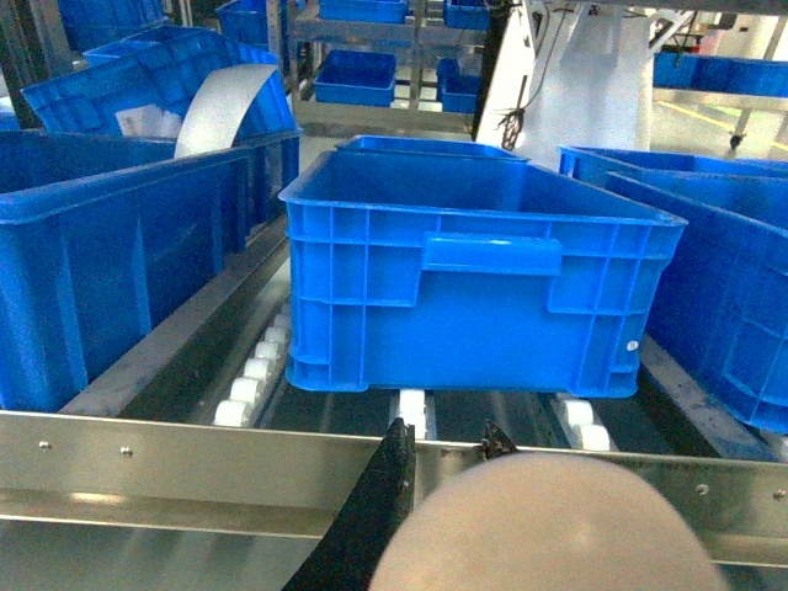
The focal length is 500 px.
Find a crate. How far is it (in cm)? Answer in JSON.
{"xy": [447, 271], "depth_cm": 38.9}
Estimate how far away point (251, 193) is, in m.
0.788
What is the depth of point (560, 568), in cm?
6.5
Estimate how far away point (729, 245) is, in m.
0.442
